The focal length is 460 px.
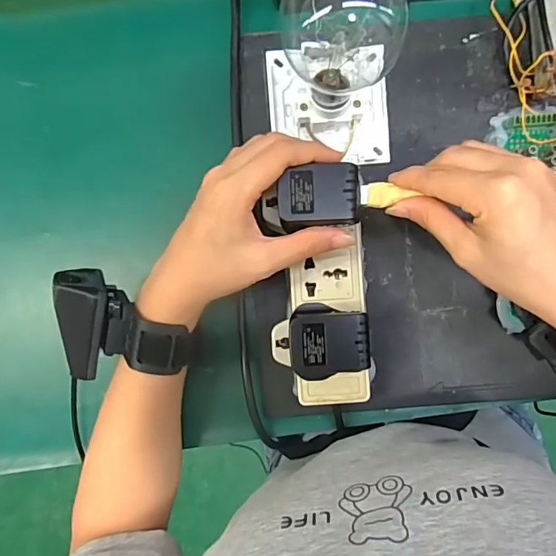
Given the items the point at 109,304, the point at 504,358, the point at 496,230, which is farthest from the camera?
the point at 504,358

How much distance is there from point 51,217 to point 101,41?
0.138 m

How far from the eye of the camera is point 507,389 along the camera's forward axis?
1.118 ft

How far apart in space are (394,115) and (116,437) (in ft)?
1.005

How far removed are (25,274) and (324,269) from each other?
0.229 m

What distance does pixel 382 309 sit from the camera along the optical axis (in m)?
0.354

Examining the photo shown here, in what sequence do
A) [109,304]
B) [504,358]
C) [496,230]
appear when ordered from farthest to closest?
[504,358]
[109,304]
[496,230]

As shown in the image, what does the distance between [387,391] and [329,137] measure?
0.651 ft

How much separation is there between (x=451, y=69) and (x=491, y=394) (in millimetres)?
251

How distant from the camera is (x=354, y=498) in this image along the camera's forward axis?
266mm

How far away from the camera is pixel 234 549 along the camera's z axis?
10.23 inches

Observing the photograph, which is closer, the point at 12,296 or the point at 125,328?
the point at 125,328

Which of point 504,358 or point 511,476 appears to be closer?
point 511,476

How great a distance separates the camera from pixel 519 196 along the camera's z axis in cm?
21.6

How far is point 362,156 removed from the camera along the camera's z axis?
355 millimetres

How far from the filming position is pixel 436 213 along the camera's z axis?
26.2cm

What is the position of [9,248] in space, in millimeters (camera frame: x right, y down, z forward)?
(-204, -21, 372)

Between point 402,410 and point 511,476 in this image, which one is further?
point 402,410

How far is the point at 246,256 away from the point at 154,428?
0.448 feet

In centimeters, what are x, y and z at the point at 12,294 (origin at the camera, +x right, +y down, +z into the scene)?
(-20.3, 1.4, 37.1)

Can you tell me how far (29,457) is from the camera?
36.3 cm

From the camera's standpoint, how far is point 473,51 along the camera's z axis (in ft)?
1.170

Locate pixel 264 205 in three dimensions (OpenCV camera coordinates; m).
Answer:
(-0.008, -0.046, 0.303)
